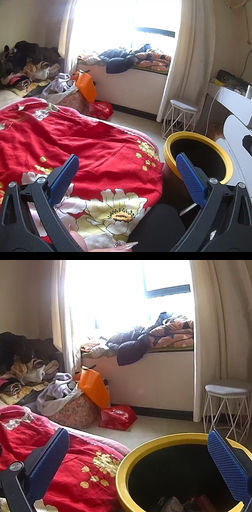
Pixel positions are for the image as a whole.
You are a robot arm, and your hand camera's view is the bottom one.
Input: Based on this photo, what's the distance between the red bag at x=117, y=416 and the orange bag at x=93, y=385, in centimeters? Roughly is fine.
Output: 39 cm
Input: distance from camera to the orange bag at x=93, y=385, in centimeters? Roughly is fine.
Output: 167 cm
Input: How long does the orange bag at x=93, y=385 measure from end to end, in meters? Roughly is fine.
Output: 0.42 m
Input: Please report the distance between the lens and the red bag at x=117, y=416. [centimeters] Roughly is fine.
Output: 161 cm
